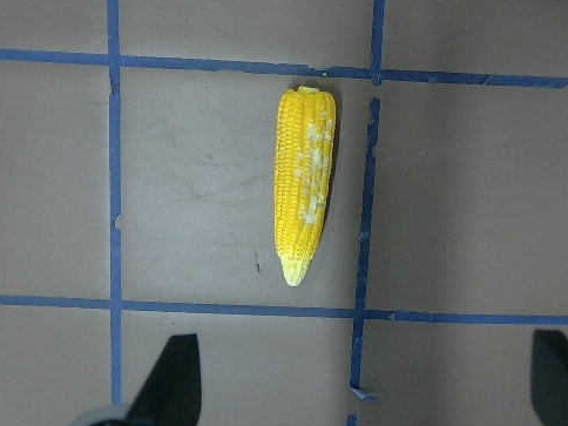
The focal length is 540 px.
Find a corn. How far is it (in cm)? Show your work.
Pixel: (306, 121)
Opposite edges: (295, 286), (308, 88)
Size in the image = √((308 - 295)² + (286 - 88)²) = 198 px
Real size ≈ 18.3 cm
Depth = focal length · real size / size in the image = 540 · 18.3 / 198 = 49.9 cm
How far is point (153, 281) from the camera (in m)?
0.53
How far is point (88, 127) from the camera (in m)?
0.51
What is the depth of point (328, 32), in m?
0.49
